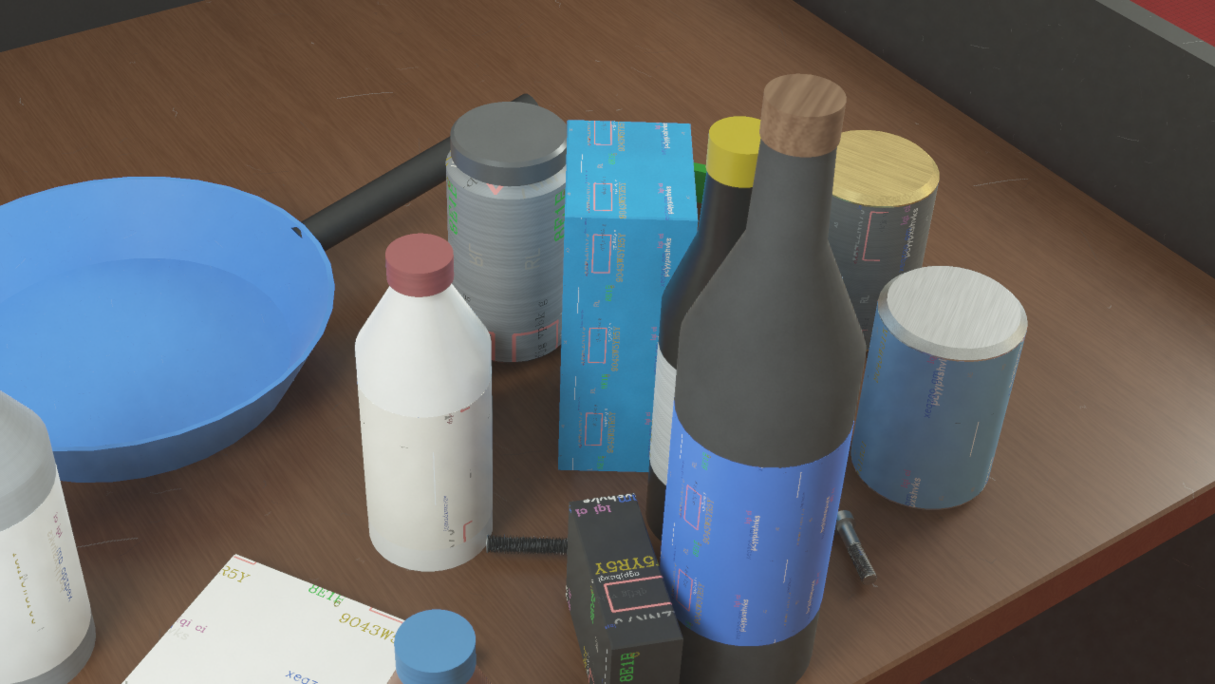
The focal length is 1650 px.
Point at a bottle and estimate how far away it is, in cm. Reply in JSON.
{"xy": [425, 412], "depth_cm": 74.8}
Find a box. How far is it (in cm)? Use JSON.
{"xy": [618, 282], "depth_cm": 79.4}
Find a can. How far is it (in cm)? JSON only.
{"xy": [937, 386], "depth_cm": 80.4}
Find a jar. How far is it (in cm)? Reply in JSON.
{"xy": [510, 223], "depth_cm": 87.0}
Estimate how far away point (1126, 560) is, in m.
0.873
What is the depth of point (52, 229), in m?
0.977
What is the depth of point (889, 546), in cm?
84.1
